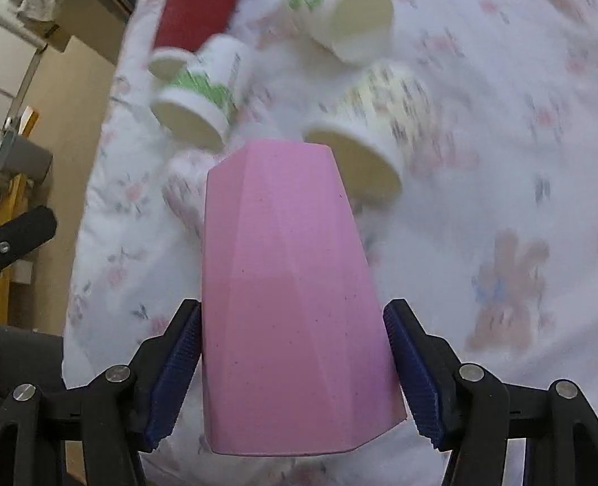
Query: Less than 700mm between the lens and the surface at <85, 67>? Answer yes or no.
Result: No.
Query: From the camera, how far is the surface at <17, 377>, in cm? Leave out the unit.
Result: 23.6
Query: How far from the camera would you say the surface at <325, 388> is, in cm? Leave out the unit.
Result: 8.0
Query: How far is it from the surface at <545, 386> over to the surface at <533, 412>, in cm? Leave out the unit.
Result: 14.1
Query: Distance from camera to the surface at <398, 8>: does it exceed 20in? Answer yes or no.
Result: No.
